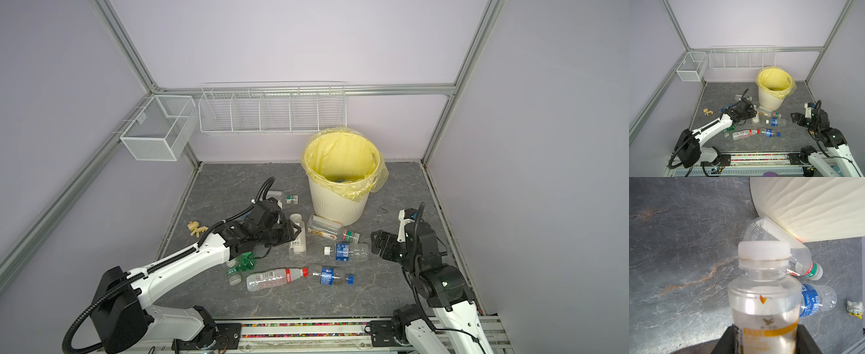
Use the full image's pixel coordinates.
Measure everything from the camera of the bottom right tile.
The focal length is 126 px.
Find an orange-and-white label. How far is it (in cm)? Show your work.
Pixel: (768, 348)
Opposite edges: (735, 342), (795, 341)
Span in pixels = √((795 - 735)² + (342 - 341)²) = 60 px
True span ≈ 3.9 cm
Distance from the camera = focal length · true span / span in pixels = 126 · 3.9 / 60 = 8.2 cm
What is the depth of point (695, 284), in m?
0.199
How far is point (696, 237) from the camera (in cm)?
20.1
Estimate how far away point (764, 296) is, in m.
0.076
